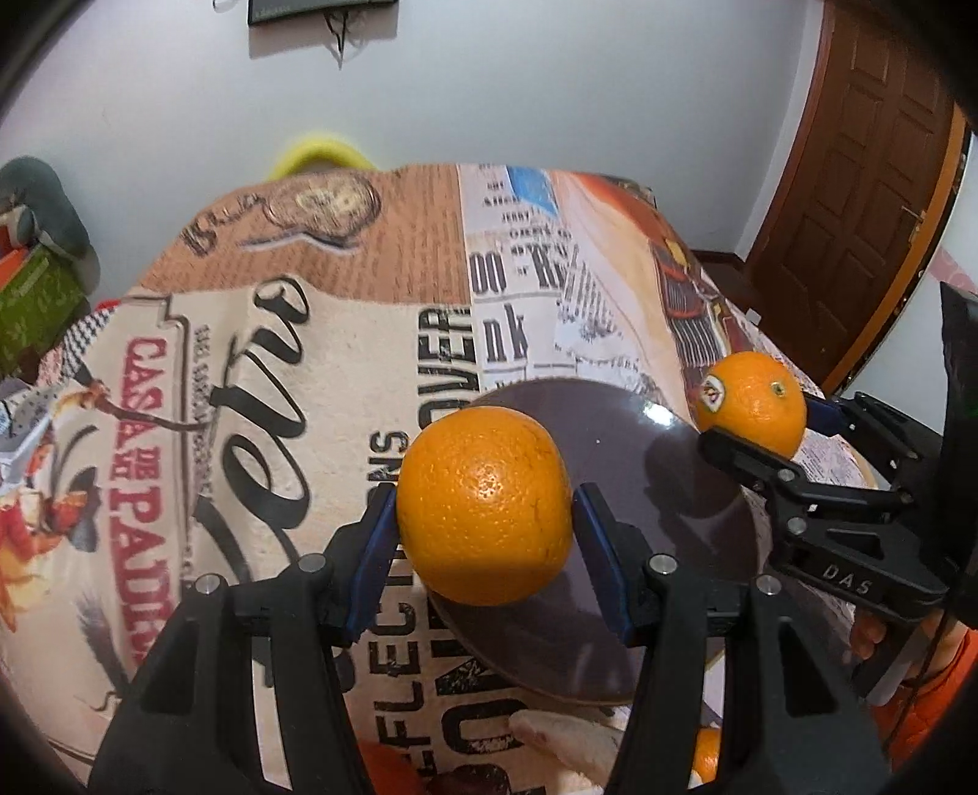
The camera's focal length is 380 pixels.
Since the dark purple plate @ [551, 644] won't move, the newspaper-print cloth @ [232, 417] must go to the right in the image to meet it.
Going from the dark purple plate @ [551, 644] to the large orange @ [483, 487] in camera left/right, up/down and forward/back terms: 2.8 centimeters left, 8.1 centimeters up and 3.4 centimeters back.
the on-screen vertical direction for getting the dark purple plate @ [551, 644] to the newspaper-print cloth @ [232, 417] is up
